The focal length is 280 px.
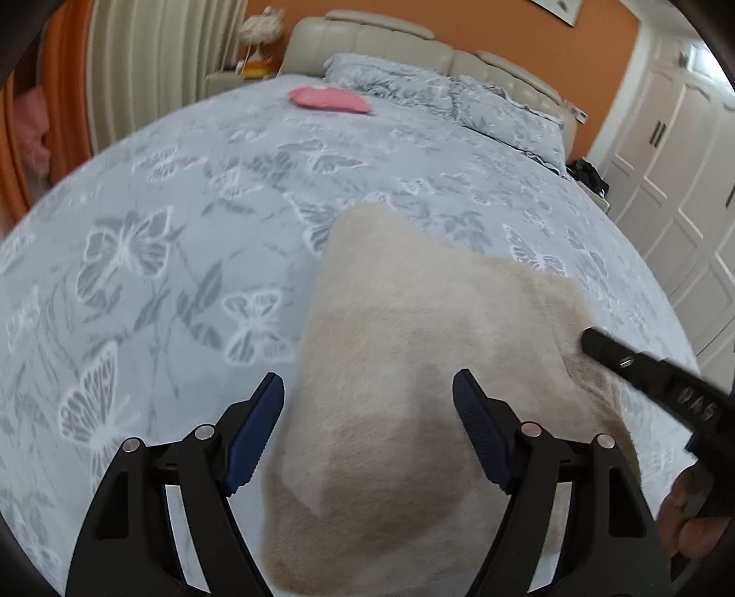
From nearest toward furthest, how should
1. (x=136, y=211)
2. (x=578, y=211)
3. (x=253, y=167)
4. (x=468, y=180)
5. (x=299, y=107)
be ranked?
(x=136, y=211), (x=253, y=167), (x=468, y=180), (x=299, y=107), (x=578, y=211)

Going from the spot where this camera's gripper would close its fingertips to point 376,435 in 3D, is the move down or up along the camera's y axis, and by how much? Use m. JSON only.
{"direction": "down", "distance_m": 0.021}

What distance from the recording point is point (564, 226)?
54.1 cm

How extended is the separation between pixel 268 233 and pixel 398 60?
1483 millimetres

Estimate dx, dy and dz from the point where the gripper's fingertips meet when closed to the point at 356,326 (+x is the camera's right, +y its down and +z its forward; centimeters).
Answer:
(-0.5, -2.1, 1.0)

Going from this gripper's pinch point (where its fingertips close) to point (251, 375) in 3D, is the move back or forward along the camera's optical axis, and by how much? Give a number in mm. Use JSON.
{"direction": "forward", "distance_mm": 38}

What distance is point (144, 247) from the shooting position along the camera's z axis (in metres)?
0.21

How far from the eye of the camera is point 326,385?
122 mm

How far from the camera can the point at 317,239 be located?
0.27m

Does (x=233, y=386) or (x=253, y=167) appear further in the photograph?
(x=253, y=167)

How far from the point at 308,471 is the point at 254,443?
0.03 meters

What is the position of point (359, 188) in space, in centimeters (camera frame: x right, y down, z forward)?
(-0.9, -15.0, 36.5)

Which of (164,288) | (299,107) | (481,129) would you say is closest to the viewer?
(164,288)

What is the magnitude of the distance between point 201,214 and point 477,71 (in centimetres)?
167.3

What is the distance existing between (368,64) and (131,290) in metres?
1.40

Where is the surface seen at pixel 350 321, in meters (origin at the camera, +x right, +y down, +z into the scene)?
(-0.008, 0.012, 0.143)

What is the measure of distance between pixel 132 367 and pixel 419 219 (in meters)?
0.34

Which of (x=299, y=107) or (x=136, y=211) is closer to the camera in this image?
(x=136, y=211)

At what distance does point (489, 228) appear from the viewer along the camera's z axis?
0.39 m

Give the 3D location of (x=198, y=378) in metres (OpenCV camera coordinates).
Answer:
(-0.109, 0.052, 0.155)

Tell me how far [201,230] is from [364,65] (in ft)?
4.19

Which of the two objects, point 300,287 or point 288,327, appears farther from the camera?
point 300,287

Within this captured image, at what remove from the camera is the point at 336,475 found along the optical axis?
0.10 metres

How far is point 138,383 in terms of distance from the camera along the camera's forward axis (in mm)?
137

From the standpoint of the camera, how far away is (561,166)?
106.1 cm

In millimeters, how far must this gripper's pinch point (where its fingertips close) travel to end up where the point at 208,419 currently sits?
104

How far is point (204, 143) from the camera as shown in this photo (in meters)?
0.38
